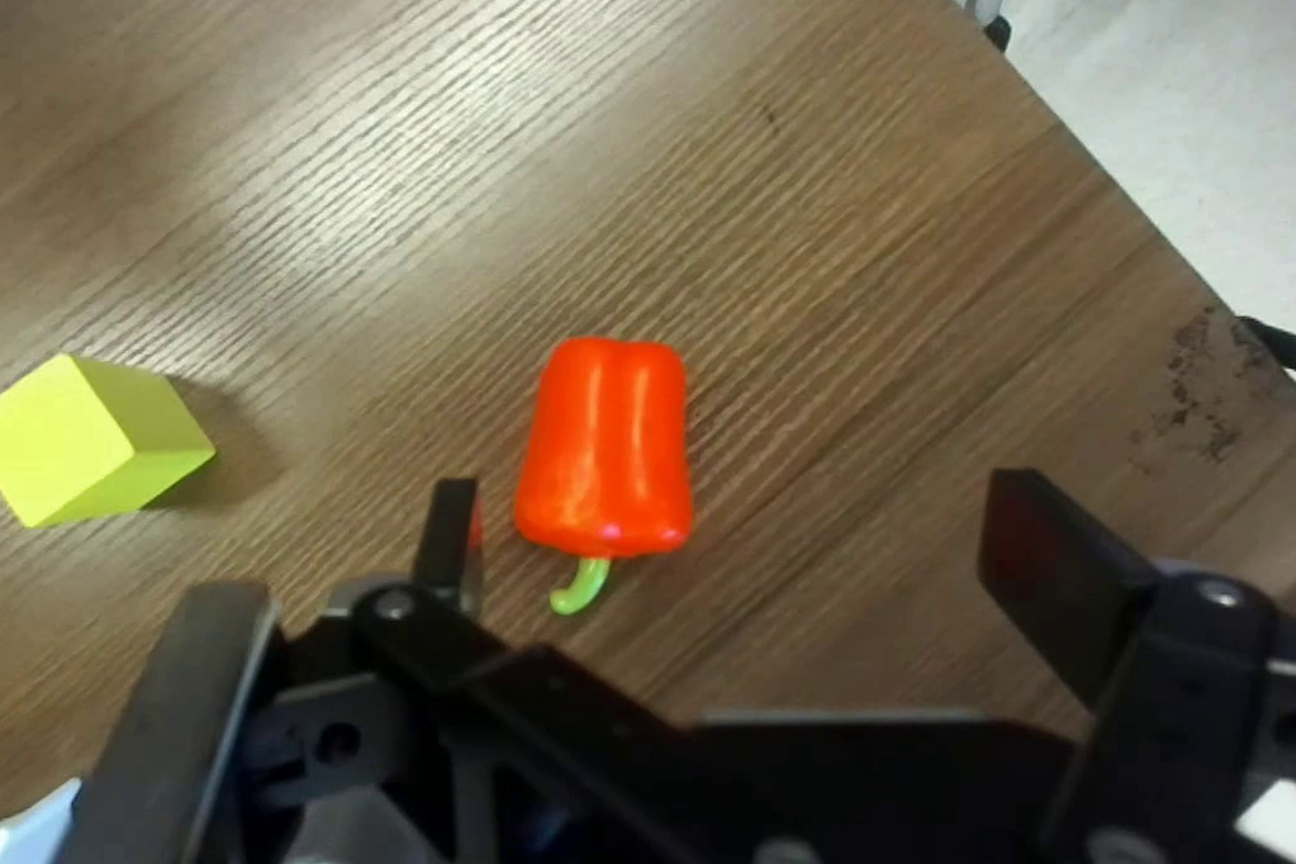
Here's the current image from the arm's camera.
- How long is the pepper, as best you can tell? Roughly is fine. Reply in plain English.
- It's 7 cm long.
- Planning a pinch grasp on the pepper: how wide is it? Roughly is fine. Reply in plain English.
- Roughly 5 cm.
- Depth of the pepper from the viewer? Roughly is fine. Reply in plain English.
- About 24 cm from the camera.
